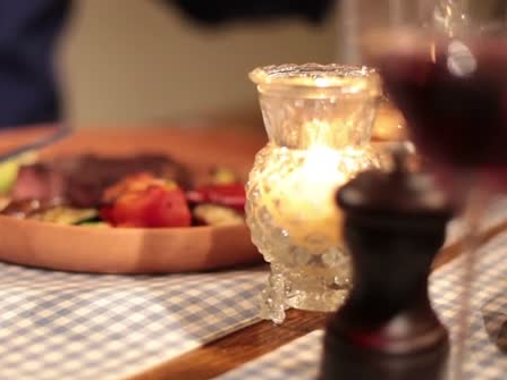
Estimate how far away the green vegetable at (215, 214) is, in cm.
81.5
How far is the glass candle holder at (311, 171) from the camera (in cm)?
70.9
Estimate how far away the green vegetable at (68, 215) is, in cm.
82.8
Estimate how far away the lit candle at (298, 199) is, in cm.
70.2
